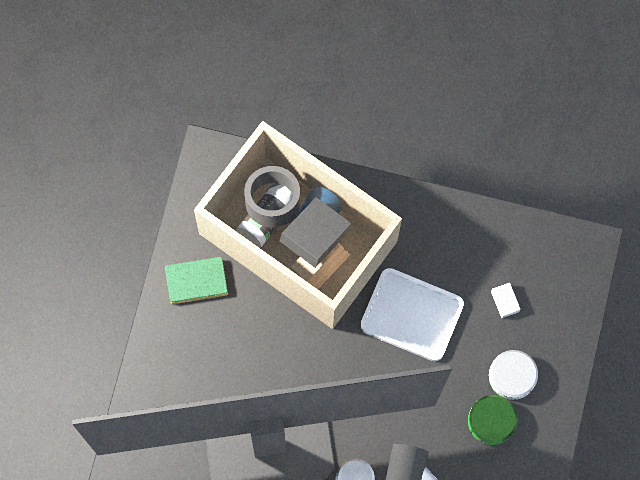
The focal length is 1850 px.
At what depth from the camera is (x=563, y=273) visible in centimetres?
336.3

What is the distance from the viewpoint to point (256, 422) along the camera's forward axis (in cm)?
301.0

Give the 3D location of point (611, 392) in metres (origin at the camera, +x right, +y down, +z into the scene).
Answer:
(0.657, 0.344, 4.178)

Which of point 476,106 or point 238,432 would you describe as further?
point 476,106

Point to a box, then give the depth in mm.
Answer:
(315, 232), 3212 mm

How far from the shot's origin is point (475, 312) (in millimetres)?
3344

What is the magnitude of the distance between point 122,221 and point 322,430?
1.150 m

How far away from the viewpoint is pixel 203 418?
2.922 metres

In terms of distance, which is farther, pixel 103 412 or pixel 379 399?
pixel 103 412

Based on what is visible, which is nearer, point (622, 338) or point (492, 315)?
point (492, 315)

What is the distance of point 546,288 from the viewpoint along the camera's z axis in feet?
11.010

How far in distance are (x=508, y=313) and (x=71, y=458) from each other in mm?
1255

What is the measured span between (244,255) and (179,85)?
1.159 metres

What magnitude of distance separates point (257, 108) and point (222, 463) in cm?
127.9

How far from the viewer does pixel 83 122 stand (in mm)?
4319

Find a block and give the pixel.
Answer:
[505, 300]

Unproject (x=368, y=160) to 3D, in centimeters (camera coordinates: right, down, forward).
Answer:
(11.3, -18.5, 430.4)

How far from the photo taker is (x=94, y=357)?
13.731 feet

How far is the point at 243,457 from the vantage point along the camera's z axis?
3266 millimetres
